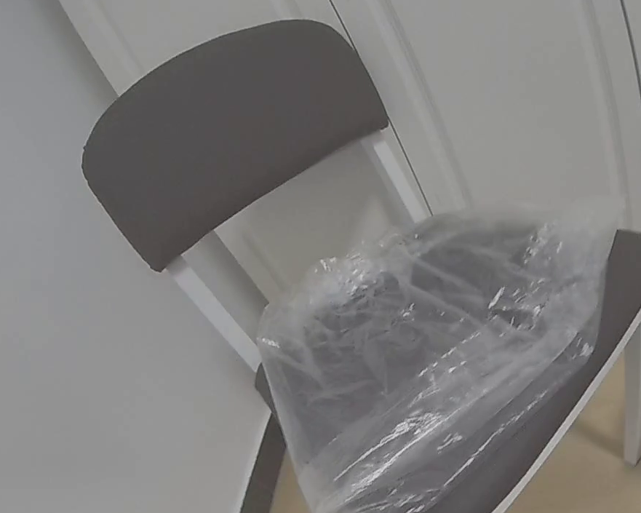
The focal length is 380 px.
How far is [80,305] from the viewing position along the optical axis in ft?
2.29

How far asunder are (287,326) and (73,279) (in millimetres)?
538

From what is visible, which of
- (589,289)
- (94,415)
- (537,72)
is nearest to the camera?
(589,289)

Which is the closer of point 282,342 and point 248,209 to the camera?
point 282,342

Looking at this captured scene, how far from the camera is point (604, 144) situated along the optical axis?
524 mm

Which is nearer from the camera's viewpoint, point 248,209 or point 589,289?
point 589,289

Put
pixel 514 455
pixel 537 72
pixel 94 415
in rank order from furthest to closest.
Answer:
pixel 94 415 → pixel 537 72 → pixel 514 455

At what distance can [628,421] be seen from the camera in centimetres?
39.1

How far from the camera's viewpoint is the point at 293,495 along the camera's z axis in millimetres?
806

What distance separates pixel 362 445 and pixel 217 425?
2.419 feet

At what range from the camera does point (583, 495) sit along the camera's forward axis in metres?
0.43

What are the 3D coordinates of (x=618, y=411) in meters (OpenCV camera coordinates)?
(0.555, 0.262, 0.519)

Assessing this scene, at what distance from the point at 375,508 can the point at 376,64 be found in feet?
1.95

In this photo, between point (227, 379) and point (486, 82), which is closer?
point (486, 82)

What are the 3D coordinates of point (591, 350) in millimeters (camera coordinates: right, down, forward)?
(183, 55, 208)

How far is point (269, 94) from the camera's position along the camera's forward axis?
1.631 feet

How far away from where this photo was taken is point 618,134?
0.51m

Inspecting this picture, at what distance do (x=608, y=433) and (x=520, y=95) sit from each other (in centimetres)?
60.8

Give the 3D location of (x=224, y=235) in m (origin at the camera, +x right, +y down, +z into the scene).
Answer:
(-0.192, -0.046, 0.789)

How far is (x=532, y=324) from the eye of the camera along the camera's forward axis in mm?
240

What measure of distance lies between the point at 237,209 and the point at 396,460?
1.260 feet

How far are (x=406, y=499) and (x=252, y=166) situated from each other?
0.42m

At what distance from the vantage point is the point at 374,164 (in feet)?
1.98
